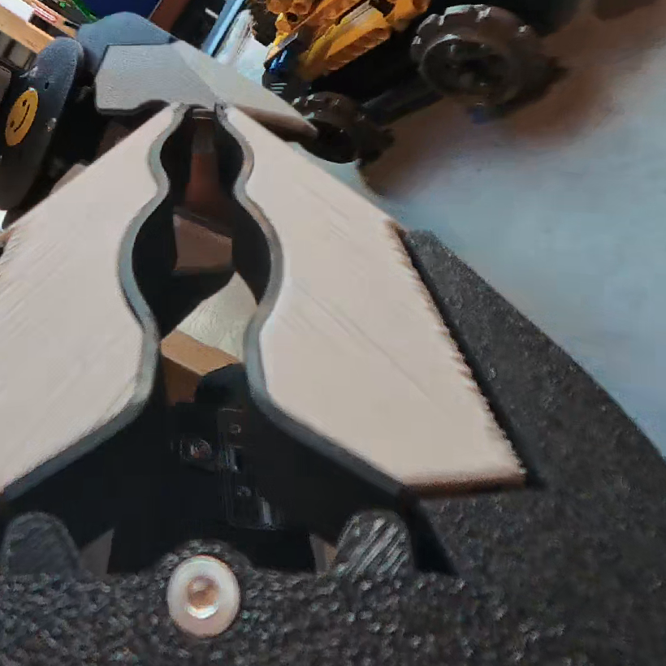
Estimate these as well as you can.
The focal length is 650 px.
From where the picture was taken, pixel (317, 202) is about 10.3 cm away.
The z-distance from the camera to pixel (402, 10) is 22.1 cm.
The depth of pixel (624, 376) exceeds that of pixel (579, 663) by 9.1 cm.
